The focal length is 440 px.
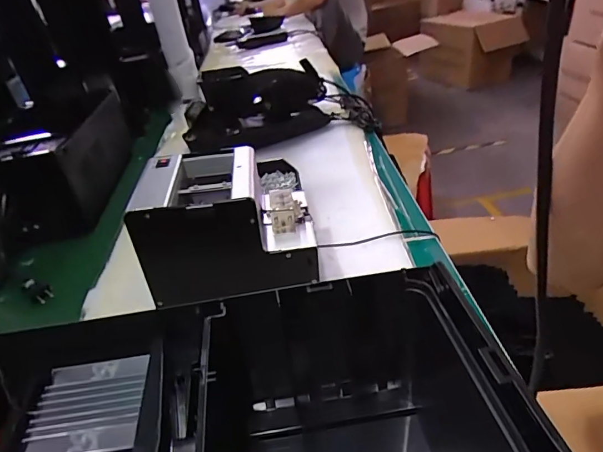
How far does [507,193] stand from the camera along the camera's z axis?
1.990m

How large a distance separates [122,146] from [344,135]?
462mm

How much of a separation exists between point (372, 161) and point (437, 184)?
1378 mm

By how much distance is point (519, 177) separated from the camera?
2.007 meters

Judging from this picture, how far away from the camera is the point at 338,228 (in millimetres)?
609

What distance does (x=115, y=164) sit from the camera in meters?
0.867

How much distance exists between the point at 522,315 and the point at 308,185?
0.621 meters

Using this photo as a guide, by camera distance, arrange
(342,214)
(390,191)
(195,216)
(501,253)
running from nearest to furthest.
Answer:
1. (195,216)
2. (342,214)
3. (390,191)
4. (501,253)

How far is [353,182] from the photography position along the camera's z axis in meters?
0.718

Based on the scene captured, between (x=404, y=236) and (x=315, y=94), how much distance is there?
0.458 metres

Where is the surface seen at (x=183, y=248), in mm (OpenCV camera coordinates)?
(-116, 22, 430)

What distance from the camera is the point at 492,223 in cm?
117.9

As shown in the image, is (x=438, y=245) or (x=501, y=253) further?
(x=501, y=253)

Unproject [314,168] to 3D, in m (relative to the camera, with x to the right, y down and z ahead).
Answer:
(0.023, -0.099, 0.765)

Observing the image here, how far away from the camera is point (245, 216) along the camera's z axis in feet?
1.370

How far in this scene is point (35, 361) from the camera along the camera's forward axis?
0.285 m

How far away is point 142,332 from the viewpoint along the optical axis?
296 millimetres

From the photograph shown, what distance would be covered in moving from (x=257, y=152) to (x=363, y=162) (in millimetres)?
201

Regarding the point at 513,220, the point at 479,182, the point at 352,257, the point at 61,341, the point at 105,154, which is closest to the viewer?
the point at 61,341

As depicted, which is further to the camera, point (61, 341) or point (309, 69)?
point (309, 69)

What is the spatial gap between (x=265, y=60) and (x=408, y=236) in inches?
48.11

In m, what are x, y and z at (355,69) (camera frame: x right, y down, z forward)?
(0.283, -0.824, 2.368)
